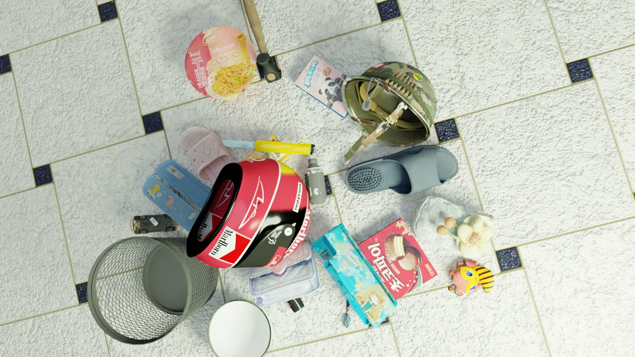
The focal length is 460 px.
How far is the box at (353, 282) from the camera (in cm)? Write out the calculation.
Opposite edges: (324, 233), (384, 320)
Physical span ≈ 23.4 cm
Span in the image = √((384 - 324)² + (320 - 233)²) = 106 px
Distance = focal length × physical span / span in the image = 460 × 23.4 / 106 = 101.5 cm
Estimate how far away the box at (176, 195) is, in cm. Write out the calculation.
Opposite edges: (147, 177), (197, 217)
Physical span ≈ 15.8 cm
Span in the image = √((197 - 147)² + (217 - 177)²) = 64 px
Distance = focal length × physical span / span in the image = 460 × 15.8 / 64 = 113.6 cm
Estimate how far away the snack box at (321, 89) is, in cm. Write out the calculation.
Opposite edges: (297, 78), (348, 113)
Physical span ≈ 15.2 cm
Span in the image = √((348 - 297)² + (113 - 78)²) = 62 px
Distance = focal length × physical span / span in the image = 460 × 15.2 / 62 = 112.8 cm
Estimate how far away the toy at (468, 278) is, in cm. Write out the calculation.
Opposite edges: (452, 278), (494, 278)
Physical span ≈ 9.6 cm
Span in the image = 494 - 452 = 42 px
Distance = focal length × physical span / span in the image = 460 × 9.6 / 42 = 105.1 cm
